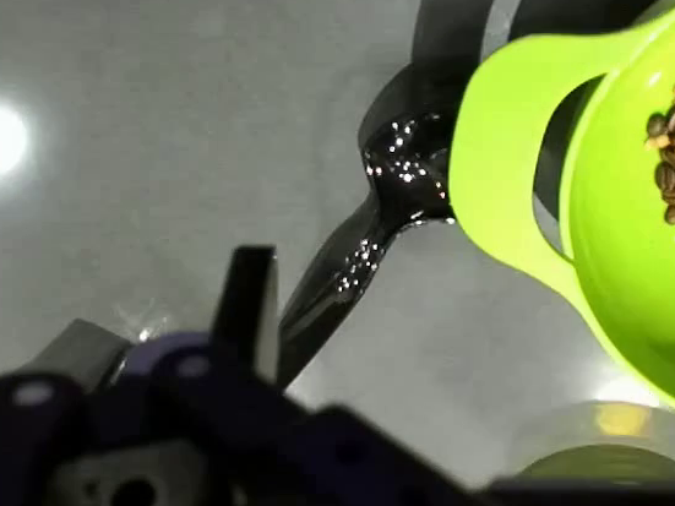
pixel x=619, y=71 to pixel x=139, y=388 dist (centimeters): 22.1
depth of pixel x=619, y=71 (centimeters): 28.8
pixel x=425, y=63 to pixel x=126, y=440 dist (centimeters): 30.0
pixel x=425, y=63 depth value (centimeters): 38.5
